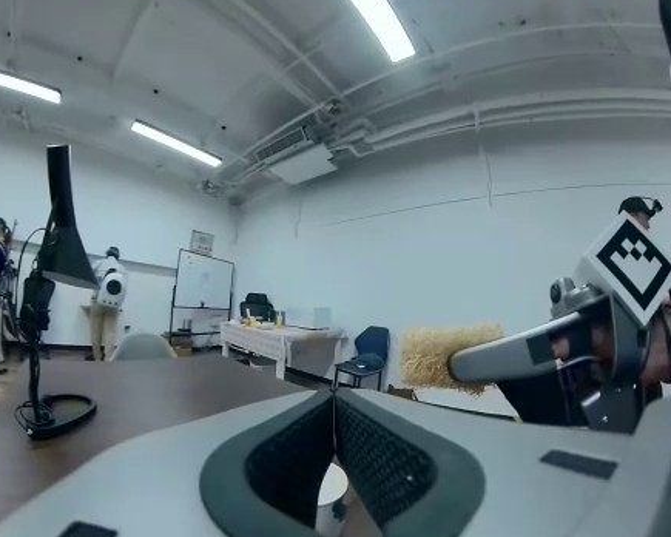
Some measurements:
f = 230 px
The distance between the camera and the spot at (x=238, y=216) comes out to 453 cm.
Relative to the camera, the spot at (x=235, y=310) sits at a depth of 407 cm.
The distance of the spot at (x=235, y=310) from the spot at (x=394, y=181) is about 345 cm.
